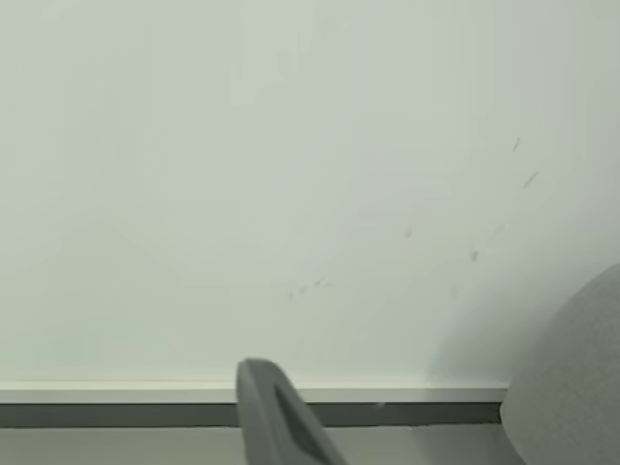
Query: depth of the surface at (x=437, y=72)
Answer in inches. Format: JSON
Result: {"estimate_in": 29.1}
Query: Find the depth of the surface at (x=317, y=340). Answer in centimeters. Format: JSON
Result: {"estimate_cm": 82.7}
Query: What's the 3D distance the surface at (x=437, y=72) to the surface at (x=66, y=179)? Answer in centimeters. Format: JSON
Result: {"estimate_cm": 38.2}
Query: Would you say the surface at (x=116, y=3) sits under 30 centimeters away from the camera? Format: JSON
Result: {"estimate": false}
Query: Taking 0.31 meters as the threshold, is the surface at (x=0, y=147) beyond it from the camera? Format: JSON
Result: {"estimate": true}
